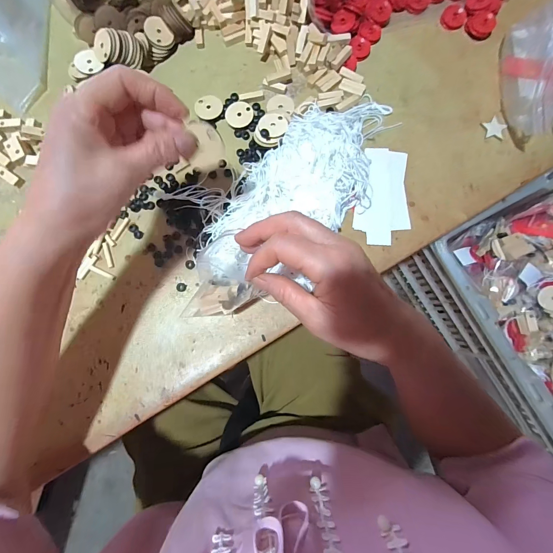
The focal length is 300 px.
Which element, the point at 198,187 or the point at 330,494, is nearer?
the point at 330,494

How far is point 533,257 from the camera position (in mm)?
442

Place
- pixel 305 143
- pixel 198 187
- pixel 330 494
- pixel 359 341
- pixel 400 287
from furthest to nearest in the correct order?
1. pixel 400 287
2. pixel 198 187
3. pixel 305 143
4. pixel 330 494
5. pixel 359 341

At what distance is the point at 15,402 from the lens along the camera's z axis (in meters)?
0.21

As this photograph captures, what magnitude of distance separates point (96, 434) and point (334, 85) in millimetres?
481

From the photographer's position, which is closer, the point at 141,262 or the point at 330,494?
the point at 330,494

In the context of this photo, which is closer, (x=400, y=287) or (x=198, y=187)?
(x=198, y=187)

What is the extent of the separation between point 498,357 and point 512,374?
0.02m

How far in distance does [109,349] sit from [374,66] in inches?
18.40

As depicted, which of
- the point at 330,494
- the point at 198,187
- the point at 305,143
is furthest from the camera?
the point at 198,187

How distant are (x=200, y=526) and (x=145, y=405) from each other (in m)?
0.12

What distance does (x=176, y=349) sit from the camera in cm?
32.3

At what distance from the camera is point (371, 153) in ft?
1.17

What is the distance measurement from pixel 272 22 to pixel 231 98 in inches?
3.93

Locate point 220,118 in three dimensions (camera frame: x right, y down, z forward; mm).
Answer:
(-70, -197, 366)

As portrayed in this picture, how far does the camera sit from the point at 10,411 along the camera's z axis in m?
0.21

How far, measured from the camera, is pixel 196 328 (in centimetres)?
32.9

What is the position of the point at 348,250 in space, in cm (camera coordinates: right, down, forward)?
(4.6, -1.7, 19.7)

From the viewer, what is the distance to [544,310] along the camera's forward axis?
43.7 cm

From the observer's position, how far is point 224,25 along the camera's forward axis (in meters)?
0.38

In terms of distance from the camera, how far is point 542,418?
0.40m

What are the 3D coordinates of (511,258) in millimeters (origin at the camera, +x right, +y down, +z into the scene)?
(325, -25, 429)

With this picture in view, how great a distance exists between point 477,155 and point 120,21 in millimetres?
462
